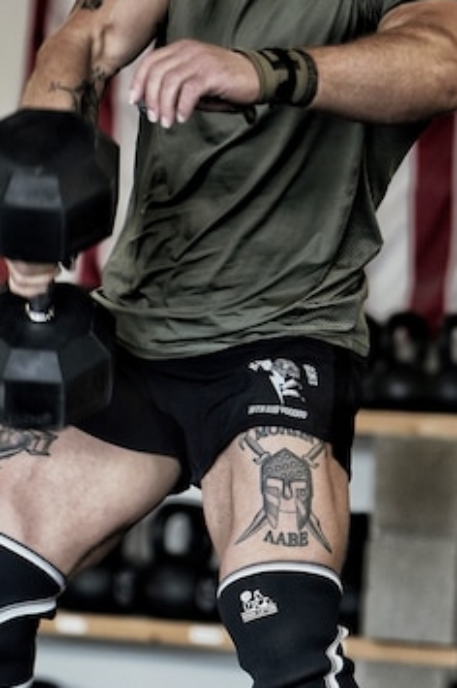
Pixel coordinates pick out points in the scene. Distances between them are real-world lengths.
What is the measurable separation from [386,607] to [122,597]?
0.83m

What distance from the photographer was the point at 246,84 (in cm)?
412

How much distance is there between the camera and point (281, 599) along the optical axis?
4526 mm

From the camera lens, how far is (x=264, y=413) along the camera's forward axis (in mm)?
4691

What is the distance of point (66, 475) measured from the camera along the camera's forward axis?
477cm

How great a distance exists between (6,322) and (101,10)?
0.61 m

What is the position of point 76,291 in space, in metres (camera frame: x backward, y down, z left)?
(-4.58, -0.06, 0.17)

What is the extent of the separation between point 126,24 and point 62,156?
0.68 metres

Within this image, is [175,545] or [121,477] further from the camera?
[175,545]

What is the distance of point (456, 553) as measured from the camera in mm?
8007

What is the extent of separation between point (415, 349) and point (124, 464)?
11.9 ft

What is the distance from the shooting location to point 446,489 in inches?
317

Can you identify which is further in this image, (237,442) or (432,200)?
(432,200)

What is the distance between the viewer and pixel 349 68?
169 inches

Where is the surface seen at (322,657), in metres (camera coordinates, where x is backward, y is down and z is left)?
(-4.49, 0.34, -0.10)

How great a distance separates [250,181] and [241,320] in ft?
0.57

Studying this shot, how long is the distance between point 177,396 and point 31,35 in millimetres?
4712

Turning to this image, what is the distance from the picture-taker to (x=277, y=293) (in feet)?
15.8

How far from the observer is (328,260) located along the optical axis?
15.9ft

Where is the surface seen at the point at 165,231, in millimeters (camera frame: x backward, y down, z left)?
(-4982, -133, 75)

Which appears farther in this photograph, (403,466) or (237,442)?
(403,466)
